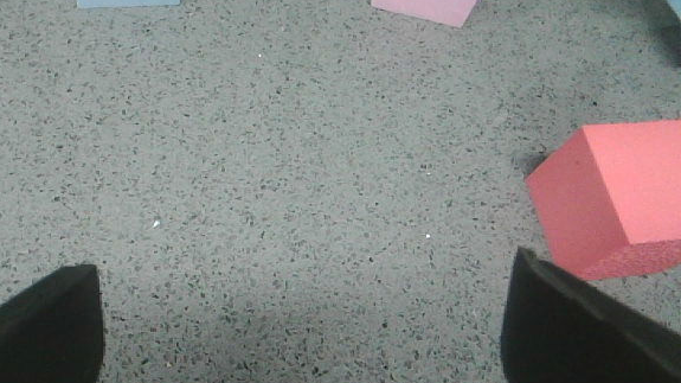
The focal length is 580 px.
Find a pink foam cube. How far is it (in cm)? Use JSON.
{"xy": [605, 195], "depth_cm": 27.1}
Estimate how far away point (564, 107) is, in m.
0.36
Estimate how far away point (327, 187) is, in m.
0.32
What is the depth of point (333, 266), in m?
0.29
